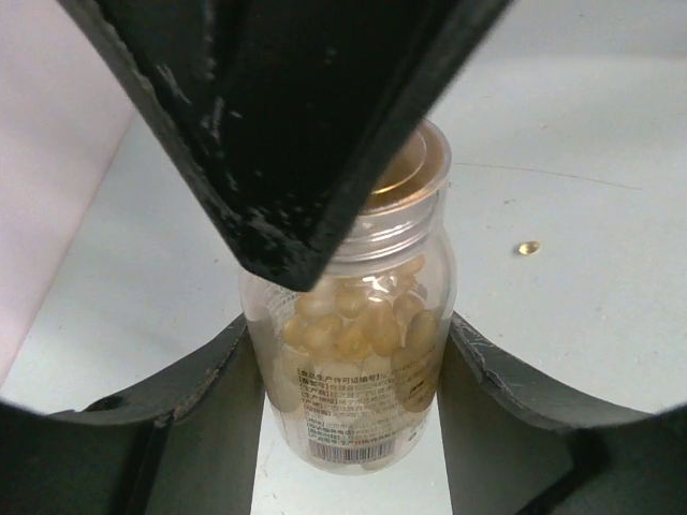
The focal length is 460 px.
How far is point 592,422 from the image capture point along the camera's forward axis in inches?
2.31

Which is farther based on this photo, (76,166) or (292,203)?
(76,166)

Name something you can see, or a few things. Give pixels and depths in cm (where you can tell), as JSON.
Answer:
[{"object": "clear pill bottle", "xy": [363, 323]}, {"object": "barcode", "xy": [346, 452], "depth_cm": 11.6}]

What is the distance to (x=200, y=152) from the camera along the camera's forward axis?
0.209 ft

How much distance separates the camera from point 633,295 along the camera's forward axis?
12.17 inches

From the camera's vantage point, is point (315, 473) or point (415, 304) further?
point (315, 473)

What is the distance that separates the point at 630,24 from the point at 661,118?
9.4 cm

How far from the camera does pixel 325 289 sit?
0.100 metres

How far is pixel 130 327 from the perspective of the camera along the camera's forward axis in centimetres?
51.0

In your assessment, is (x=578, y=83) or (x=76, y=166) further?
(x=76, y=166)

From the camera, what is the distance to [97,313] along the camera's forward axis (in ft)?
1.766

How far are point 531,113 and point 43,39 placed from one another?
529 millimetres

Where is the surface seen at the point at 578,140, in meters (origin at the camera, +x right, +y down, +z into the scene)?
(0.187, -0.094, 0.359)

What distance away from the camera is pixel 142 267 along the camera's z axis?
0.531 meters

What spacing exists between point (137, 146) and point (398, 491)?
1.693 feet

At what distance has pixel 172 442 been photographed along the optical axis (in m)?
0.067

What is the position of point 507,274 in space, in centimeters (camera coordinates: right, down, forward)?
(12.7, 1.3, 35.1)
